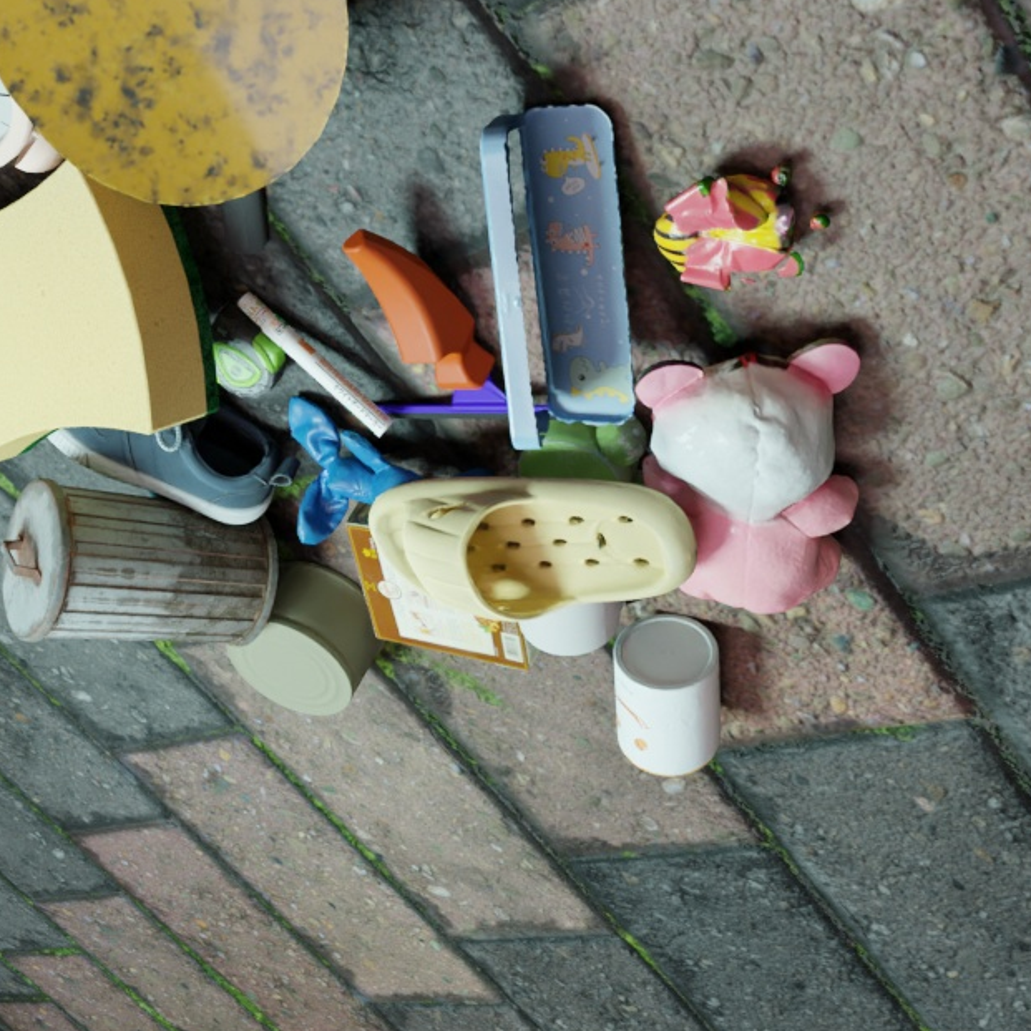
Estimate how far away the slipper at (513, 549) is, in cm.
105.4
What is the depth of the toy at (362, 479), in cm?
117.8
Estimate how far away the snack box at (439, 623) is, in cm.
125.0
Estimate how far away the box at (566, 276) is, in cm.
93.9
